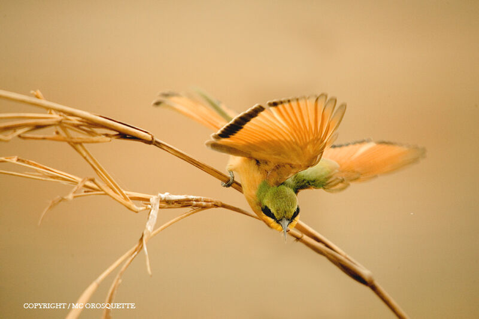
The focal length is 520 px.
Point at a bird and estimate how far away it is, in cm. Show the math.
Position in the image: (289, 150)
Edges: (155, 105), (418, 160)
Span in the image = √((418 − 155)² + (160 − 105)²) = 269 px
Real span ≈ 15.5 cm
Distance from the camera = focal length × real span ÷ span in the image = 520 × 15.5 ÷ 269 = 30.0 cm
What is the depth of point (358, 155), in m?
0.341
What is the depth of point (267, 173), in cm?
31.7
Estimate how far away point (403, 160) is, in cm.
32.2
